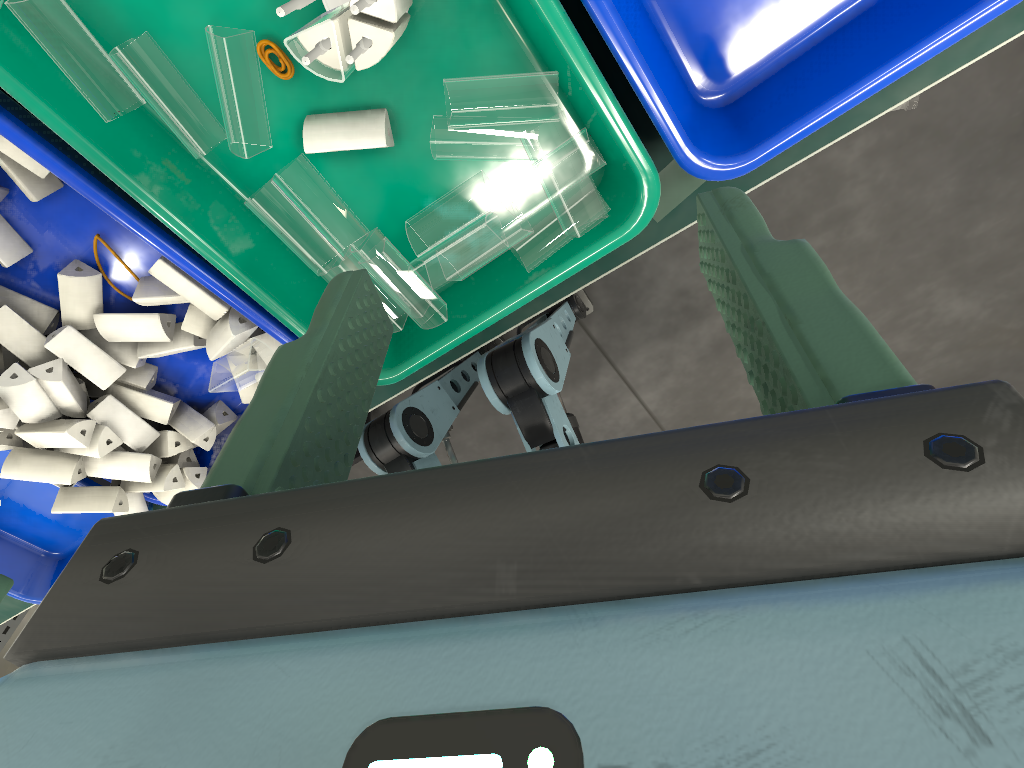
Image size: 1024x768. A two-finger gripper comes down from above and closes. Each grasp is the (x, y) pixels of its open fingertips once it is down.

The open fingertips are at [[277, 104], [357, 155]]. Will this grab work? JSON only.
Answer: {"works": false, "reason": "slips"}

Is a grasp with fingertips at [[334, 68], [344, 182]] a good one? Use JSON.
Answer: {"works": true}

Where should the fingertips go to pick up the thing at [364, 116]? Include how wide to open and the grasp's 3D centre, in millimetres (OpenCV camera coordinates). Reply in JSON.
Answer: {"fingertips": [[340, 89], [356, 163]], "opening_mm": 36, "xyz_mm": [-82, -129, 298]}

